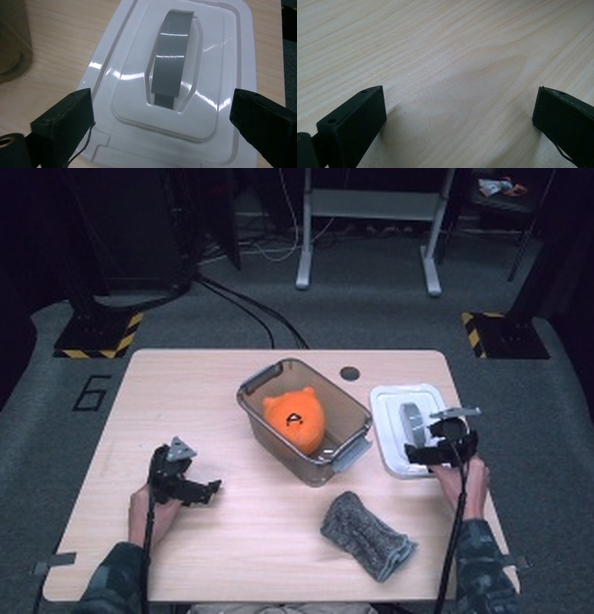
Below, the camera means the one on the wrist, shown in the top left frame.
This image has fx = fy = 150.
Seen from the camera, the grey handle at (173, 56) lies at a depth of 12.8 cm.
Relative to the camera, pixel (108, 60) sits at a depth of 17.1 cm.
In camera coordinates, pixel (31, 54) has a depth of 17.1 cm.
